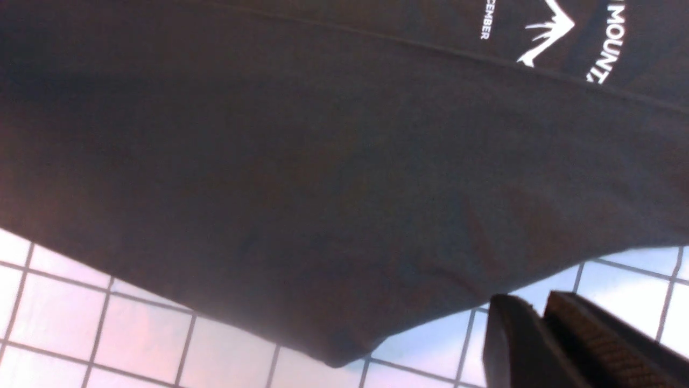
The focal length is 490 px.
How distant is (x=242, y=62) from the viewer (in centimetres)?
26.5

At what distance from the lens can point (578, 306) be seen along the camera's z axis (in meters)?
0.100

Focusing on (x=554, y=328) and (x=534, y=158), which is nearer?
(x=554, y=328)

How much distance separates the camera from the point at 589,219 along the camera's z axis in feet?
0.852

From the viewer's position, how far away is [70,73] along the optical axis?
0.267 metres

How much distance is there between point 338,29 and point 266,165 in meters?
0.083

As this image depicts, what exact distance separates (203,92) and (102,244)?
9.9 centimetres

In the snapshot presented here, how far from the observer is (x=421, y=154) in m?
0.262

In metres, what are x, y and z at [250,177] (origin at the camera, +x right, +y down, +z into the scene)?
(-0.056, -0.014, 0.264)

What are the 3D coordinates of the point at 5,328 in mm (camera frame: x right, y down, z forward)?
(-191, 69, 266)

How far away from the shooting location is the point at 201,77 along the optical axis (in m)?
0.265

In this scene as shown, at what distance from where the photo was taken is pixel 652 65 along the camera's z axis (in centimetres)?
26.0

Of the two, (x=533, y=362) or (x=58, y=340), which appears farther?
(x=58, y=340)

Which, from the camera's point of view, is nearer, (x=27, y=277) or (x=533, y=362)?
(x=533, y=362)

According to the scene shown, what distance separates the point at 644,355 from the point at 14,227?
0.978 feet

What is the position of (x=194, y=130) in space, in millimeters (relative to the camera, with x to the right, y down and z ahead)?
(-87, -39, 265)

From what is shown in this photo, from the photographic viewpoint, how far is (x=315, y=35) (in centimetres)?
26.5

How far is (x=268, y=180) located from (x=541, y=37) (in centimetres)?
16.5

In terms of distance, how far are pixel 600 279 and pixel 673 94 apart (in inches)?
4.16

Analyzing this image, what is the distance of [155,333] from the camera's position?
26.4 centimetres

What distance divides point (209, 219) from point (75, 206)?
7.3cm
